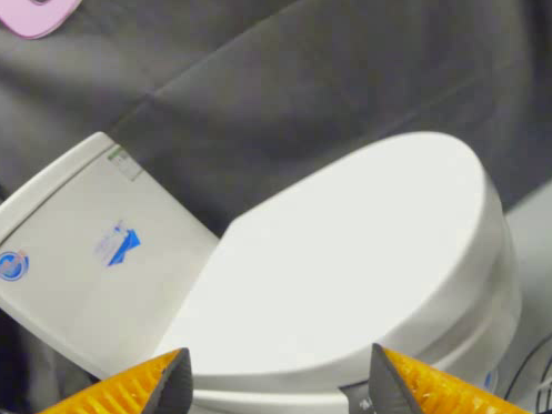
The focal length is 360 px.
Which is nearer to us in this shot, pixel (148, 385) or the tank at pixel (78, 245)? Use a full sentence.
Pixel (148, 385) and the tank at pixel (78, 245) differ in depth, and the closer of them is pixel (148, 385).
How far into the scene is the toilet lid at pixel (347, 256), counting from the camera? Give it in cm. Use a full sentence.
In this image, the depth of the toilet lid at pixel (347, 256) is roughly 28.6 centimeters.
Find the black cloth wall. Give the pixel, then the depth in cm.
(280, 47), 63.1 centimeters
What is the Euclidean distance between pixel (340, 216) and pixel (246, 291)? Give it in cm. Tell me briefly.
Going straight from pixel (340, 216) to pixel (246, 291) covers 13.3 centimeters.
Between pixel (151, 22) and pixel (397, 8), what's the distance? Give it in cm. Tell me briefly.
The estimated distance from pixel (397, 8) to pixel (151, 22) is 48.1 centimeters.
